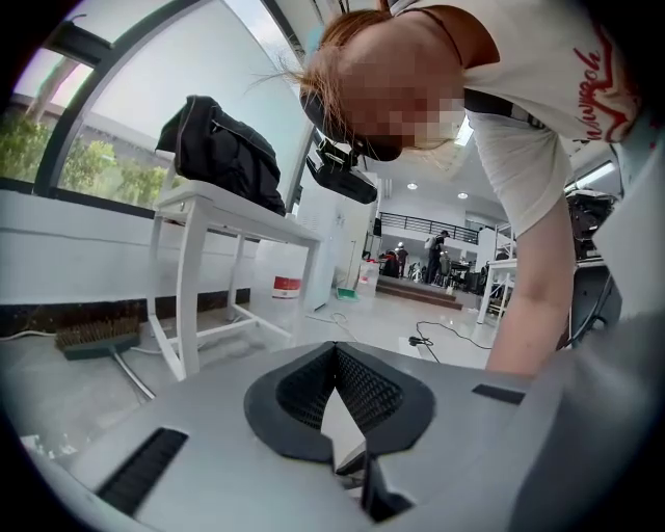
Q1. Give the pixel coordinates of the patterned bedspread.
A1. I can't answer that: there isn't a patterned bedspread in the photo.

Q2. From the camera, how far is the black bag? Reply in plain English.
A2. The black bag has a depth from the camera of 0.39 m.

Q3. how far away is the spot at pixel 364,159 from the spot at pixel 374,180
Reply in plain English.
A3. The actual distance between the spot at pixel 374,180 and the spot at pixel 364,159 is close to 1.60 m.

Q4. Is it the spot at pixel 470,334 or the spot at pixel 233,318 that's closer to the camera? Reply in plain English.
A4. Comparing how far the spot at pixel 470,334 and the spot at pixel 233,318 are from the camera, the nearer is the spot at pixel 233,318.

